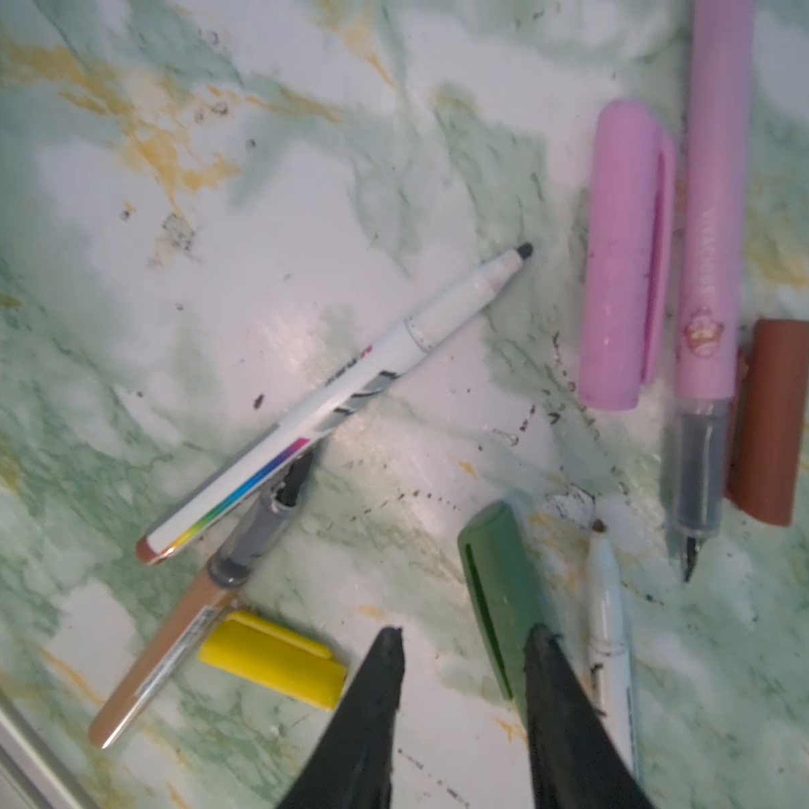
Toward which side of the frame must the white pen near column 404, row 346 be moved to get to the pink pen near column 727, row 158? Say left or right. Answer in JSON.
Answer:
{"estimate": "right"}
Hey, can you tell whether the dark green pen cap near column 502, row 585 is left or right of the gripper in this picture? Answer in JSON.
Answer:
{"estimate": "right"}
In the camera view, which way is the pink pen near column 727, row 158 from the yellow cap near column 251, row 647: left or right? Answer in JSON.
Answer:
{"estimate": "right"}
